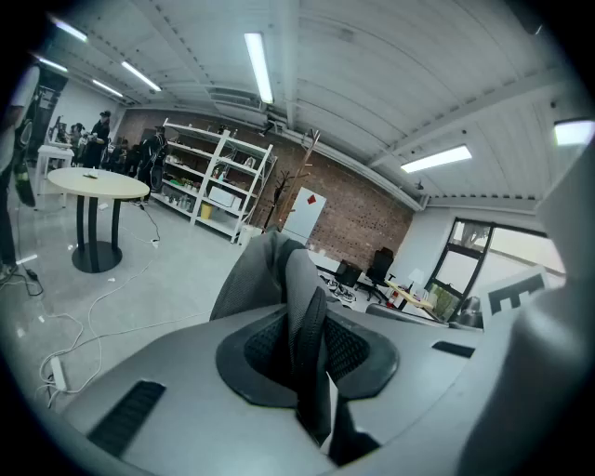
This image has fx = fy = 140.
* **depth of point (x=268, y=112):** 216.3 cm.
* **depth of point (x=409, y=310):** 236.5 cm.
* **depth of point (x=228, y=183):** 233.9 cm.
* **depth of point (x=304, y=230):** 254.3 cm.
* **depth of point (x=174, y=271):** 113.4 cm.
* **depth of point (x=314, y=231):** 314.2 cm.
